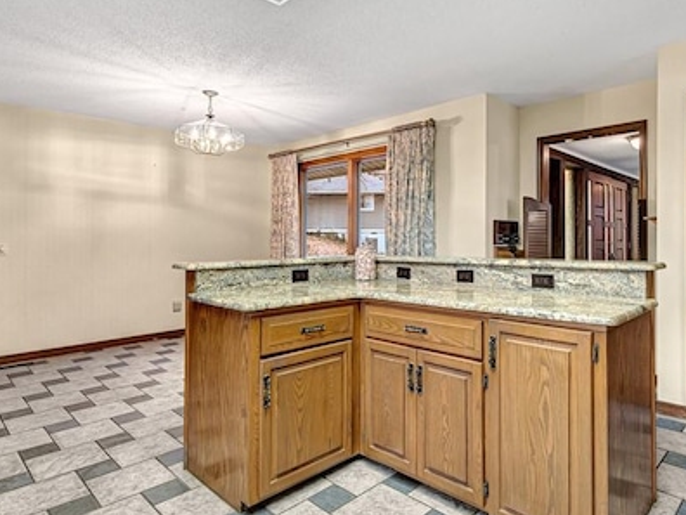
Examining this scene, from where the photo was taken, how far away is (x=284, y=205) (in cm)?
607

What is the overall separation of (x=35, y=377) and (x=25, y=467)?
190 centimetres

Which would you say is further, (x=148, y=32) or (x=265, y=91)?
(x=265, y=91)

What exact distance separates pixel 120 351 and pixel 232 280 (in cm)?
326

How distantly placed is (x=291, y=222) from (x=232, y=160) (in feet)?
3.73

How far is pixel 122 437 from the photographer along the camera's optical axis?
2.95 meters

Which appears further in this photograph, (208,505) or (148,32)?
(148,32)

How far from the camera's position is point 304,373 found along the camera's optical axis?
2.16m

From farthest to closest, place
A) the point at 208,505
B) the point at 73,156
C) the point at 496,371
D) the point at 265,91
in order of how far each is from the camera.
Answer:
the point at 73,156 → the point at 265,91 → the point at 208,505 → the point at 496,371

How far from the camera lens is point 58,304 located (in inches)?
197

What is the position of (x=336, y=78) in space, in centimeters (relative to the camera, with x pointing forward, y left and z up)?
(362, 3, 144)

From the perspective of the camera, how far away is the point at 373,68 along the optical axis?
337 cm

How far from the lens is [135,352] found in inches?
198

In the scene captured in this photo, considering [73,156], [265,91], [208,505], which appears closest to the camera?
[208,505]

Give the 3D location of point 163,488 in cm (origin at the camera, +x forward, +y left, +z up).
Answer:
(234, 81, -107)

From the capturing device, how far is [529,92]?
3778 millimetres

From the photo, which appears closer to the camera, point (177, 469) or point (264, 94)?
point (177, 469)

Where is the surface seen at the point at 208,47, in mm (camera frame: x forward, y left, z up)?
(3102, 864, 1399)

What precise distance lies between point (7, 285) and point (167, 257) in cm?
142

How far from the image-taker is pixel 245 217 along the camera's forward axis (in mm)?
6300

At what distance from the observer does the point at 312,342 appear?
85.9 inches

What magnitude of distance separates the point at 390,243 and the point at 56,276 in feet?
10.9

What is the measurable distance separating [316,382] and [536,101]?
11.0 ft
